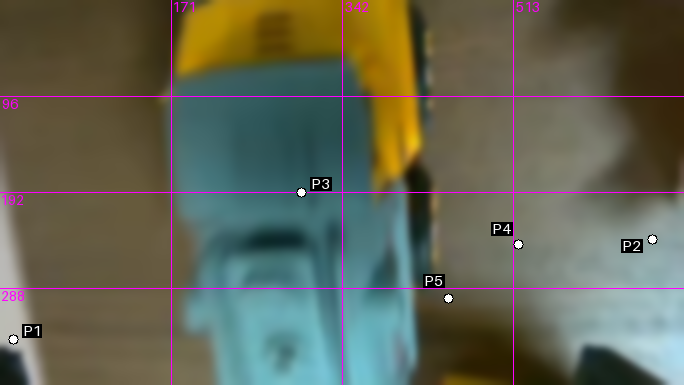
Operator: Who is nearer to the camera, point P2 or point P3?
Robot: Point P3, it seems.
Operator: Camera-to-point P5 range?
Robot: 19.2 centimetres or so.
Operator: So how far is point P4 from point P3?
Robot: The distance is about 9.6 centimetres.
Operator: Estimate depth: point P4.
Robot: Looks like 18.3 centimetres.
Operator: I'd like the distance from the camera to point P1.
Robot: Point P1 sits about 19.9 centimetres away.
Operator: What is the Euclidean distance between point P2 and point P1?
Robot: Around 21.2 centimetres, point to point.
